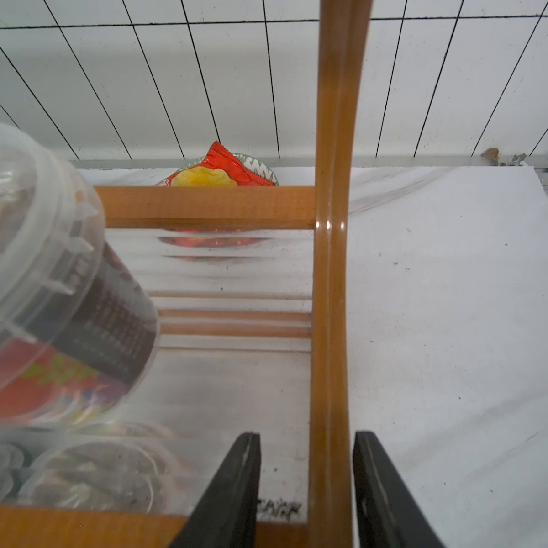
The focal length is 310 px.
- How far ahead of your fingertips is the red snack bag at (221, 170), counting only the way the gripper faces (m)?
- 0.256 m
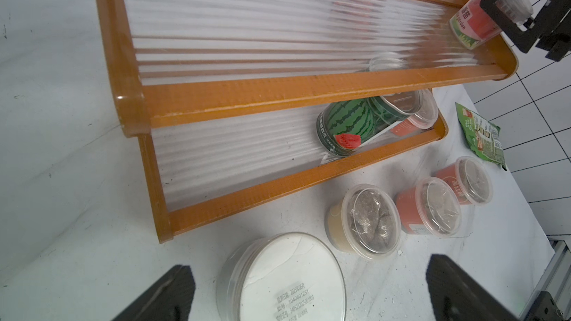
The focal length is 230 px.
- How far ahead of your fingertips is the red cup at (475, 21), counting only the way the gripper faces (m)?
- 0.250 m
